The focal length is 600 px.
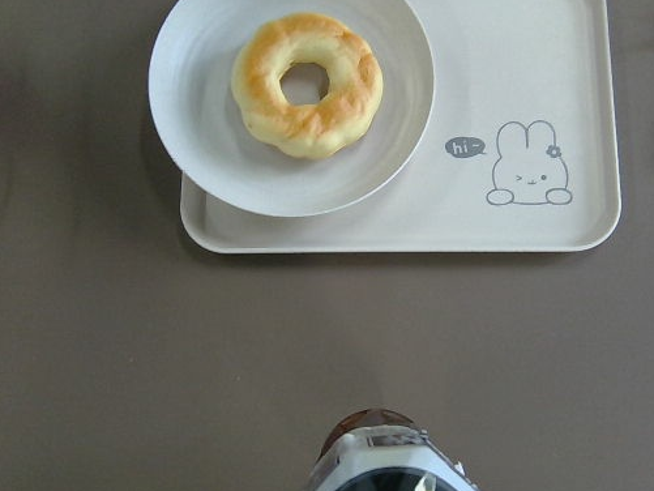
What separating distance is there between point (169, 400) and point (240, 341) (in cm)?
6.3

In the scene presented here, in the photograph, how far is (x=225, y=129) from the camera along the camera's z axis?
44.5cm

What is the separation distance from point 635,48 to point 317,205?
0.871ft

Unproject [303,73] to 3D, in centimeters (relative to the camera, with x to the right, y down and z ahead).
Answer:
(-1.7, -12.6, 44.8)

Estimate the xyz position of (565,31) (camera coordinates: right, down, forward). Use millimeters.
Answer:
(179, -160, 452)

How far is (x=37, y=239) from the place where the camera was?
45.0cm

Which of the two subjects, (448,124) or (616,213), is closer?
(616,213)

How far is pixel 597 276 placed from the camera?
16.29 inches

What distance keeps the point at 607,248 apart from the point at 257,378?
0.855 feet

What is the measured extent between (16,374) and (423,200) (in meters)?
0.313

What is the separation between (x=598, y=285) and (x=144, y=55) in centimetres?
37.8

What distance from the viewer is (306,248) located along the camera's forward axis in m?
0.422

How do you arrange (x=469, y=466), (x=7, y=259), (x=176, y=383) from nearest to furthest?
(x=469, y=466)
(x=176, y=383)
(x=7, y=259)

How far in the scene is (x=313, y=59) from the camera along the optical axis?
17.16 inches

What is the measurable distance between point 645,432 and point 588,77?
25.5 cm

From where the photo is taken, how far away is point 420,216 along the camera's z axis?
0.430m

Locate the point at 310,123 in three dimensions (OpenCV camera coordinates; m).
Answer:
(-0.011, -0.083, 0.416)

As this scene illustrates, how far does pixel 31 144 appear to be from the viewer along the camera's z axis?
1.532ft

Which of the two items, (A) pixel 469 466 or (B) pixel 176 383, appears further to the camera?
(B) pixel 176 383

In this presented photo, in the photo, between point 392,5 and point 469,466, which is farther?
point 392,5

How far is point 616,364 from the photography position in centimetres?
40.0

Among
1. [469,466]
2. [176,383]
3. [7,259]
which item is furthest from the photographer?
[7,259]

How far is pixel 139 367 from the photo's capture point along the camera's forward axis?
0.424m
